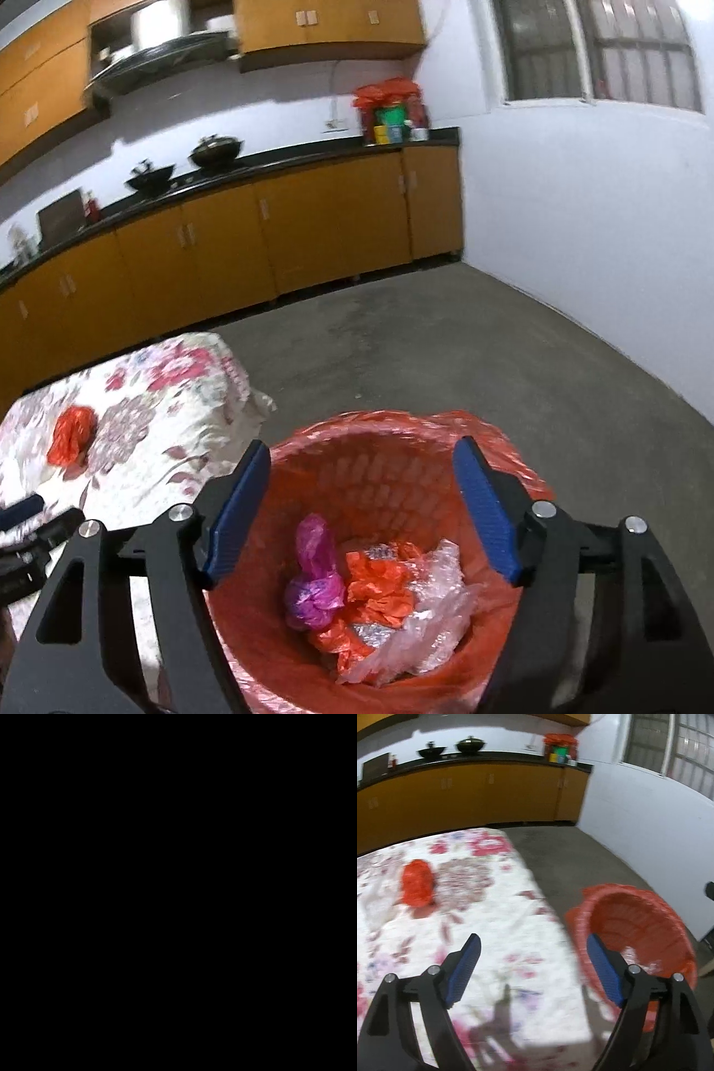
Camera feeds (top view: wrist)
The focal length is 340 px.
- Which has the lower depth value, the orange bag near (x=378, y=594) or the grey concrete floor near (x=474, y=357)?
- the orange bag
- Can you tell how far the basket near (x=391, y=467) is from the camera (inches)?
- around 13.3 in
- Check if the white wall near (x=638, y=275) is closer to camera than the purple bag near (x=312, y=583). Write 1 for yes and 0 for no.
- 0
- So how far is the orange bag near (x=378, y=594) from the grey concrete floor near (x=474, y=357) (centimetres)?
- around 104.1 cm
